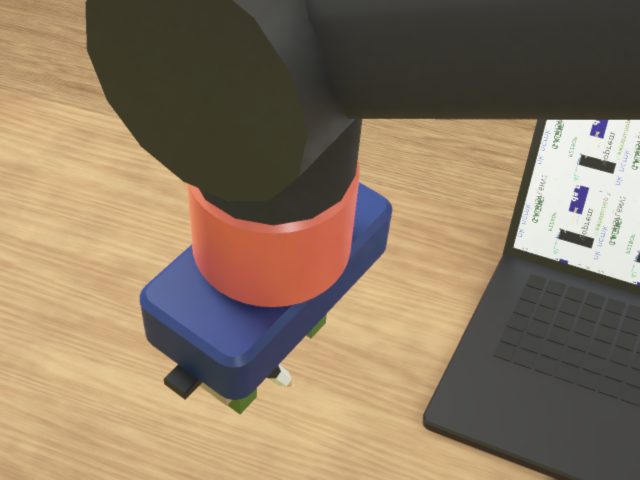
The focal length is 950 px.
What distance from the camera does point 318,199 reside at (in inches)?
14.02

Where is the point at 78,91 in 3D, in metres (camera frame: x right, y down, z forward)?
(-0.647, -0.398, 2.540)

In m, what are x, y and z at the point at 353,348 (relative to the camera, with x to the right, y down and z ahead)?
(0.031, 0.100, 0.877)

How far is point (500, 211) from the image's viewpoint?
2150 millimetres

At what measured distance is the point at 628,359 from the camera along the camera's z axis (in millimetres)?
841

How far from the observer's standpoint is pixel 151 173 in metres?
1.066

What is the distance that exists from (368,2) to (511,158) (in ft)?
6.797

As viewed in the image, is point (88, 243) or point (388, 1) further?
point (88, 243)

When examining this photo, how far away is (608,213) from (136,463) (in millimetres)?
484

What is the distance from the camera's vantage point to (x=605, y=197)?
887 mm

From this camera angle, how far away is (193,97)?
0.300m

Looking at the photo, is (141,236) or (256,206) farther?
(141,236)

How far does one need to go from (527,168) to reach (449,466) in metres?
0.301

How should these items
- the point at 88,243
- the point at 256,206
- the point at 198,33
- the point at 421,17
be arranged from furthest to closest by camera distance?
1. the point at 88,243
2. the point at 256,206
3. the point at 198,33
4. the point at 421,17

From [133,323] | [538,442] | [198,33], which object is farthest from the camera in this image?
[133,323]

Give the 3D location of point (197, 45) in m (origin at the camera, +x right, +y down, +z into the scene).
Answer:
(-0.037, -0.058, 0.283)

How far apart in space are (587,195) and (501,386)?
0.205m

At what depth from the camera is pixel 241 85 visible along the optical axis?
0.930 ft

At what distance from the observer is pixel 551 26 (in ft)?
0.772

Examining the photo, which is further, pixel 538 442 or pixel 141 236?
pixel 141 236

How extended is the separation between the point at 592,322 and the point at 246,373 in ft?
1.829

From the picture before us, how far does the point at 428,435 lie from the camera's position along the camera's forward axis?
0.806 meters

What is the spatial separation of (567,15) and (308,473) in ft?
1.998
